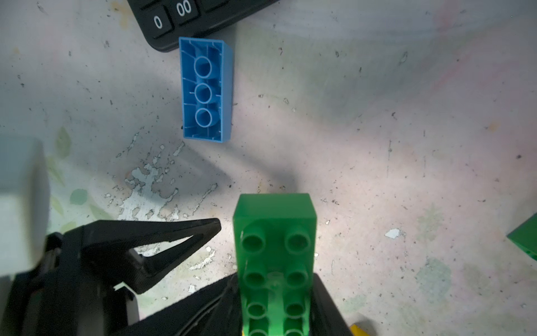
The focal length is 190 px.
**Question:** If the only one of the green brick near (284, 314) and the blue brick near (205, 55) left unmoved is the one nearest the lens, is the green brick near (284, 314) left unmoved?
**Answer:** yes

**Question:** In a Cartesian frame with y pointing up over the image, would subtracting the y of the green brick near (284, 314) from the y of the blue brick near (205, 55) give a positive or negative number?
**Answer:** positive

